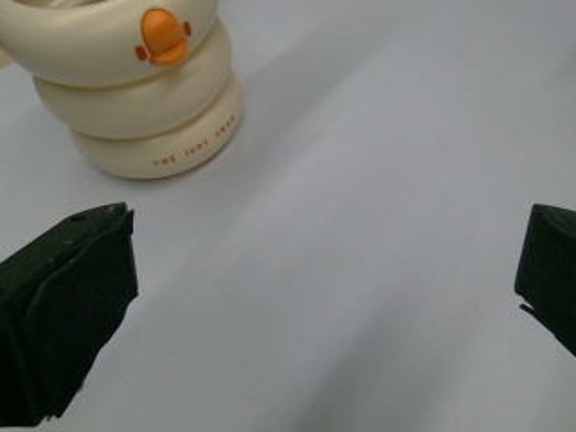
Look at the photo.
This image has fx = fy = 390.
Input: What's nearer the camera in this picture, the spot at pixel (54, 317) or the holder at (132, 85)?
Output: The spot at pixel (54, 317).
Input: The spot at pixel (224, 413) and the spot at pixel (384, 114): distance? No need to be exact.
Output: Around 7 in.
Input: Compared with the spot at pixel (224, 413), is the spot at pixel (294, 276) farther from the camera?
Output: Yep.
Input: does the camera sit more than 10 in from the spot at pixel (256, 398)
Output: Nope.
Input: Where along the depth axis is the spot at pixel (384, 269), counting from the camera? No need to be exact.
Output: Around 7 in.
Input: Which one is more in the foreground, the spot at pixel (384, 114) or the spot at pixel (256, 267)?
Output: The spot at pixel (256, 267).
Input: Quick check: how far is the spot at pixel (54, 317) from the holder at (132, 85)? No need to be exact.
Output: Around 5 in.
